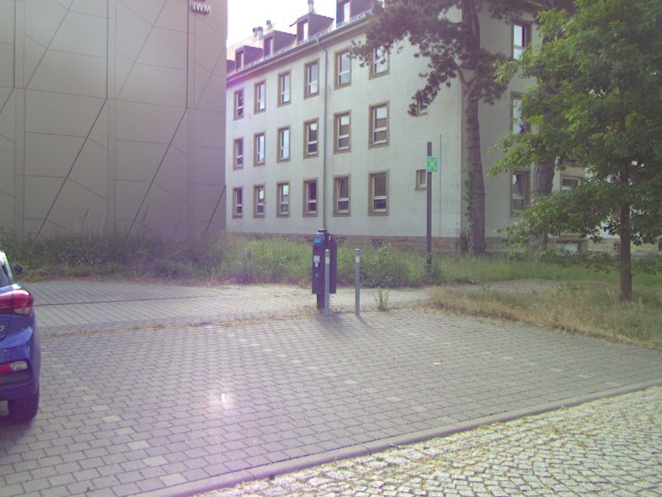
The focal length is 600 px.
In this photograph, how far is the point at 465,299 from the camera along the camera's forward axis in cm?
1159

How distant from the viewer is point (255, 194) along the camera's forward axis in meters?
41.5

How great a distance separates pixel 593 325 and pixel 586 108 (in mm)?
3783

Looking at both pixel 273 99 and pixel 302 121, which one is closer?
pixel 302 121

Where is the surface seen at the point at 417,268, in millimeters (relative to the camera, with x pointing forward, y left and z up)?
(16042, -2150, -475)

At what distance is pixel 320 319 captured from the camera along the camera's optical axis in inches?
380

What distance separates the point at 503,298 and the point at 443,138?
1754 cm

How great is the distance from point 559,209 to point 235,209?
3383cm

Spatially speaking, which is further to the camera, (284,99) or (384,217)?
(284,99)

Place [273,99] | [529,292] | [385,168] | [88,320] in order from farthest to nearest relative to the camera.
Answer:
[273,99]
[385,168]
[529,292]
[88,320]

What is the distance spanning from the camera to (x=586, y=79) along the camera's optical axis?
1145 centimetres

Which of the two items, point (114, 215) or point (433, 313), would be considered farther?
point (114, 215)

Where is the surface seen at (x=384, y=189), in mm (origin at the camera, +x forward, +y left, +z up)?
(31226, -2628, 2901)

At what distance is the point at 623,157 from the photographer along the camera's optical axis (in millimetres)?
11366

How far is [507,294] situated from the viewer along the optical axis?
11.8 m

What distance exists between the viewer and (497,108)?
96.0 feet

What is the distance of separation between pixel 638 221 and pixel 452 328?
13.1 feet

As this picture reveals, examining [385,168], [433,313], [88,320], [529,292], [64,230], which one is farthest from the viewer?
[385,168]

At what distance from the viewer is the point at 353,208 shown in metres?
33.2

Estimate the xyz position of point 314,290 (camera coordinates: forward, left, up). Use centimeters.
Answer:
(1098, 33, -73)

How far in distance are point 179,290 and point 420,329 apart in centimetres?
518

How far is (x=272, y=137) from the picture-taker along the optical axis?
1549 inches

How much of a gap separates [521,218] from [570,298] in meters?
1.81
